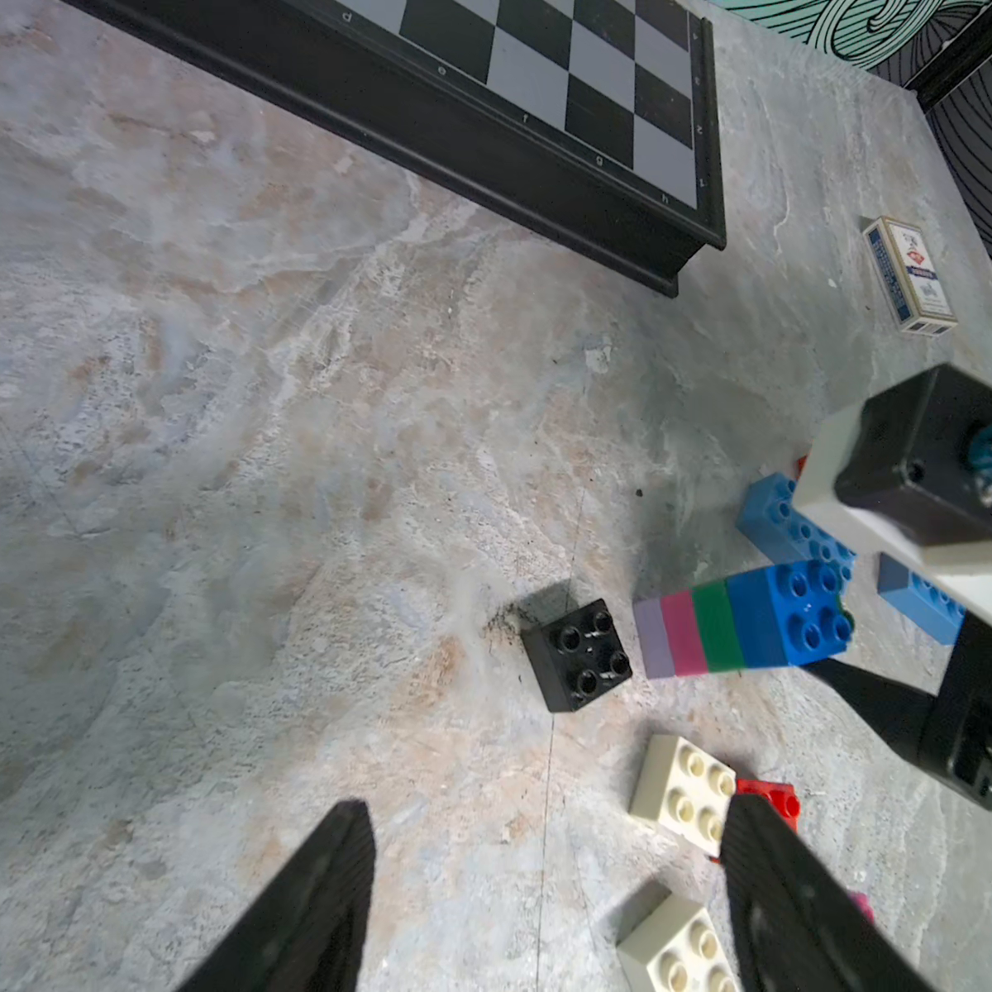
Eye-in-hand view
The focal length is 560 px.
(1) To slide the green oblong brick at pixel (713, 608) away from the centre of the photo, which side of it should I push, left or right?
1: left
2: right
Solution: 1
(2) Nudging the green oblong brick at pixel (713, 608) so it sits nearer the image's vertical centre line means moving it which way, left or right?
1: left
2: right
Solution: 1
